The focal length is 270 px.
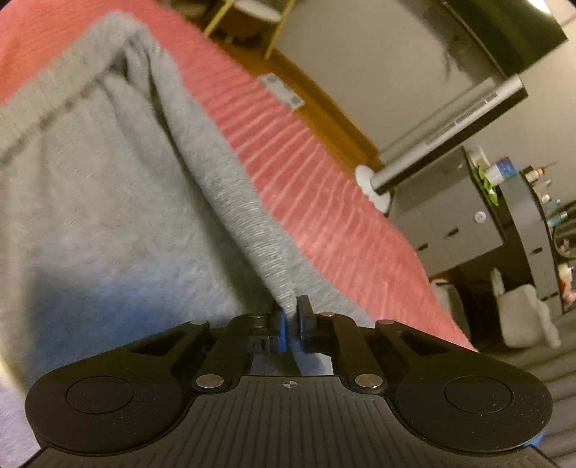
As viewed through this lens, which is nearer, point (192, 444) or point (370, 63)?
point (192, 444)

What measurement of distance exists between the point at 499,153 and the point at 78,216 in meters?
1.594

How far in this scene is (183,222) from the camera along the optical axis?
0.472 ft

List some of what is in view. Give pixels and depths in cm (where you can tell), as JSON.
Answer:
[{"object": "waistband", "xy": [72, 97]}, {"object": "red ribbed bedspread", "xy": [317, 187], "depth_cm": 24.4}]

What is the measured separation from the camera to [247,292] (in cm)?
15.4

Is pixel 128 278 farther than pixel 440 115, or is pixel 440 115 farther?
pixel 440 115

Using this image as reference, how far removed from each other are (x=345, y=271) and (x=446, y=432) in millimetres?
185

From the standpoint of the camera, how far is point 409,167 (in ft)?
3.802

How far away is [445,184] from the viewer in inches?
40.14

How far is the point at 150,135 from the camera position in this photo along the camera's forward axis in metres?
0.141

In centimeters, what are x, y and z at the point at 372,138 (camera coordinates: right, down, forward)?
(46.7, -59.0, 143.7)

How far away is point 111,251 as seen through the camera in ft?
0.362

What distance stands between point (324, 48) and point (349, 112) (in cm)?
40.4

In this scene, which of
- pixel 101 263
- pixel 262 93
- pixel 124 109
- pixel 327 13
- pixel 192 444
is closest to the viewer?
pixel 192 444

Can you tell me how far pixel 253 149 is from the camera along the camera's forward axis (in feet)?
0.704

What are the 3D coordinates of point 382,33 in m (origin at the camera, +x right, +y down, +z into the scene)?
(0.471, -1.058, 1.030)

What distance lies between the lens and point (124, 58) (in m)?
0.130

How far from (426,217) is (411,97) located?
657mm
